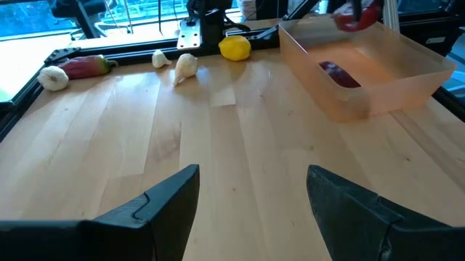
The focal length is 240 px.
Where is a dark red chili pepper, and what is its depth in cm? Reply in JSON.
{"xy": [92, 65], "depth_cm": 48.5}
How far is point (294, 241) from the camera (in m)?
0.240
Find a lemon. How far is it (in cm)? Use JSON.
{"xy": [235, 44], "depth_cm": 49.1}
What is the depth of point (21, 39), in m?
2.799
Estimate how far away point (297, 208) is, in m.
0.265
